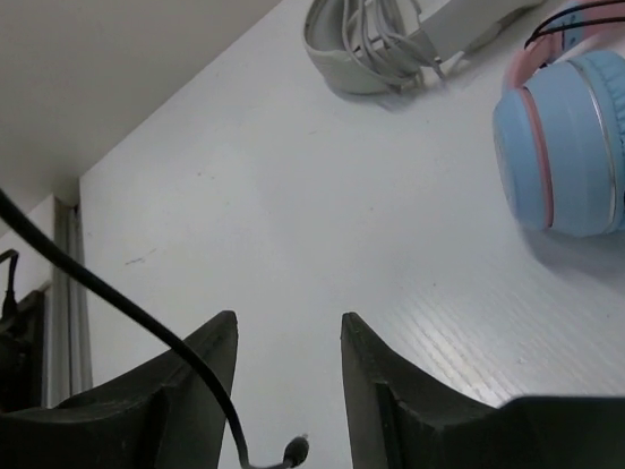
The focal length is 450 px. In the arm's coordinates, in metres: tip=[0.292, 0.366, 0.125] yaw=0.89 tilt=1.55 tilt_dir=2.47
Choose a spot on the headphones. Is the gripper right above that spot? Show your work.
Headphones: at (574, 120)
Going straight down, the gripper lands at: (397, 420)
Gap right in the picture ~ 0.112 m
Gap up in the picture ~ 0.074 m
Picture right, in the arm's axes = (cos(yaw), sin(yaw)) = (cos(0.89), sin(0.89)) = (0.629, 0.777)
Picture up, in the arm's axes = (-sin(yaw), cos(yaw)) = (-0.777, 0.629)
Move = gap right * picture right + gap up * picture up = 0.112 * (0.629, 0.777) + 0.074 * (-0.777, 0.629) = (0.013, 0.134) m
Target = tip + move = (0.292, 0.366) + (0.013, 0.134) = (0.305, 0.500) m
Length of the move = sqrt(0.013**2 + 0.134**2) = 0.135 m
Lined up (within 0.02 m)? 0.135 >= 0.02, so no
